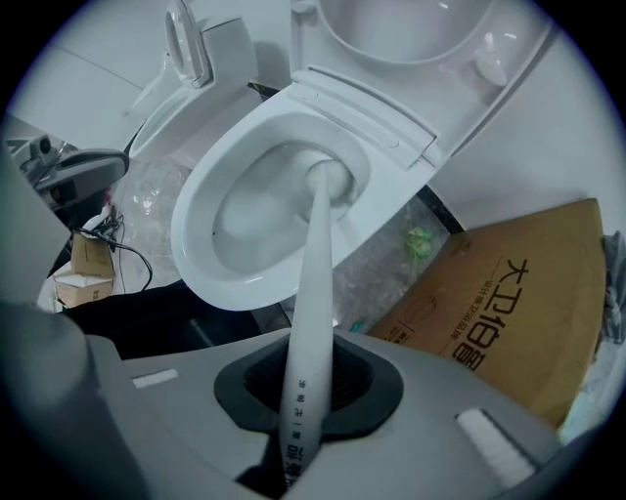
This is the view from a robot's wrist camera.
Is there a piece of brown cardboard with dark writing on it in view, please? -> Yes, there is.
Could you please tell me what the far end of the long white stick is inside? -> The toilet bowl.
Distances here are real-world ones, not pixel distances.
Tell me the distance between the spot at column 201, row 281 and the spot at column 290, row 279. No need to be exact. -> approx. 16 cm
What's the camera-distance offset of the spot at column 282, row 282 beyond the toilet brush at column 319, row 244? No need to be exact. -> approx. 9 cm
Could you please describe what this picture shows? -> A gripper holds a long white handle that reaches down into a white toilet bowl, with cardboard and clear plastic lying around on the floor.
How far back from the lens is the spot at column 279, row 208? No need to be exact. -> approx. 44 cm
